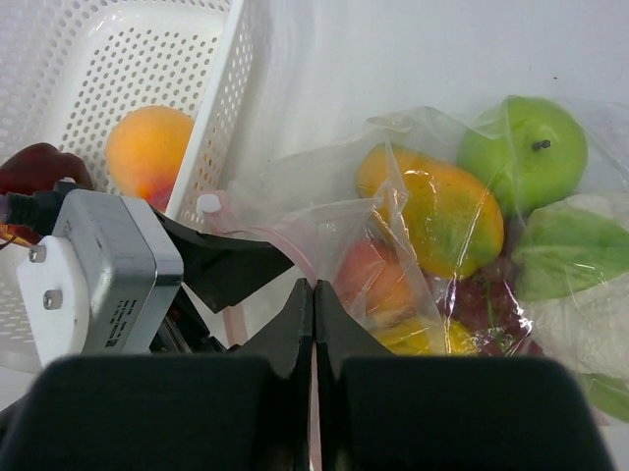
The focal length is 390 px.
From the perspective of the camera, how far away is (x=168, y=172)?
0.279 meters

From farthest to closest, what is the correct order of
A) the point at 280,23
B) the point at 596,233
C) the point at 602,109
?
the point at 280,23 > the point at 602,109 > the point at 596,233

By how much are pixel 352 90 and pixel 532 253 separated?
203 millimetres

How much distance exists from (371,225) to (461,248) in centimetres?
6.0

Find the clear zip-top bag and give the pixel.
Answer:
(324, 211)

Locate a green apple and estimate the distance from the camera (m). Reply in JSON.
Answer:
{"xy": [521, 148], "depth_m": 0.243}

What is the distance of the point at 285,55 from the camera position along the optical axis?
0.360 meters

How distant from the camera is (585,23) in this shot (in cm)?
31.6

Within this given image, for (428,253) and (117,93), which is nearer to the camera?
(428,253)

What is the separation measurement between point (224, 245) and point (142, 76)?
0.255 meters

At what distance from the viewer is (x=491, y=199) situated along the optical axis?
0.804 ft

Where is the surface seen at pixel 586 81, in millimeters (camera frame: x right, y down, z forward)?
(216, -128, 307)

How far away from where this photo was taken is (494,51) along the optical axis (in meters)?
0.325

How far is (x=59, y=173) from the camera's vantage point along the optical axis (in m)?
0.314

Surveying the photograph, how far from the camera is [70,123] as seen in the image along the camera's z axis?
386 mm

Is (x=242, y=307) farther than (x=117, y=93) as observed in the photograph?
No

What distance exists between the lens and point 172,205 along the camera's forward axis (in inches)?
10.11

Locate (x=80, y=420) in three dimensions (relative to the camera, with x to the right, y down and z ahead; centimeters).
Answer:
(-1.9, 1.5, 3.1)
